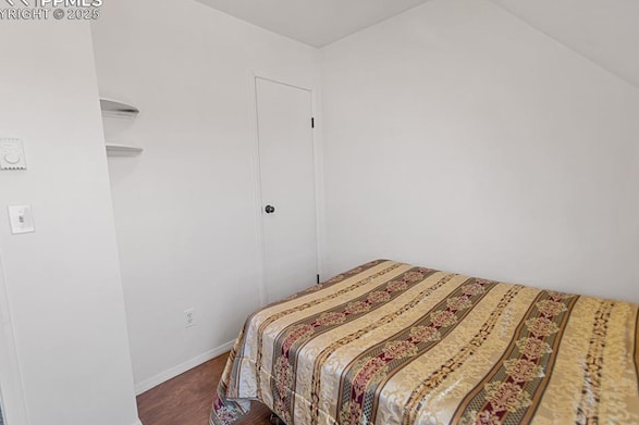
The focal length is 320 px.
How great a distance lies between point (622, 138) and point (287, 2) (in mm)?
2131

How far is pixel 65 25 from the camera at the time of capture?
1349 mm

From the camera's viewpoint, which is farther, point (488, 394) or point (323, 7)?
point (323, 7)

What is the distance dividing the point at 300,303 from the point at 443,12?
84.2 inches

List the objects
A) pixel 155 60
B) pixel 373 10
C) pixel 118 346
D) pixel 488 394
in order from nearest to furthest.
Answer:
pixel 488 394 < pixel 118 346 < pixel 155 60 < pixel 373 10

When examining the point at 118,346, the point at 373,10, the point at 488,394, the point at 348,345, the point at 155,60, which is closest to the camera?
the point at 488,394

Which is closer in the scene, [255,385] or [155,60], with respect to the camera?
[255,385]

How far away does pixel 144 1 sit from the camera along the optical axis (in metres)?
1.88

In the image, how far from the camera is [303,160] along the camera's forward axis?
2.91 metres

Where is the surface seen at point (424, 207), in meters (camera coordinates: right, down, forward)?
(0.80, -0.04, 2.45)

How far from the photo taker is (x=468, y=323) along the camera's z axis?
4.97 feet

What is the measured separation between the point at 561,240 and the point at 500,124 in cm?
79

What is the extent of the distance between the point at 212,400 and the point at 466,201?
2088 millimetres

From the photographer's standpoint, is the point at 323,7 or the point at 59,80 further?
the point at 323,7

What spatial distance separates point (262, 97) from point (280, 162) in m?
0.54

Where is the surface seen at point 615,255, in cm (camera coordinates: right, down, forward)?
(162, 24, 176)

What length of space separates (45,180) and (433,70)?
2.36m

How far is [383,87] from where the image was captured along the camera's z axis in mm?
2553

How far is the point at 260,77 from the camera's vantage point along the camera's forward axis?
2.51 metres

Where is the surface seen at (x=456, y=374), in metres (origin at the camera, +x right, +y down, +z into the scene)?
(0.48, 0.57, 1.13)

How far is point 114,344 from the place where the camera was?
1.55 m

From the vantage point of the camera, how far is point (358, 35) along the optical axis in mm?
2649

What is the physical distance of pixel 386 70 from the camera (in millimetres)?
2517
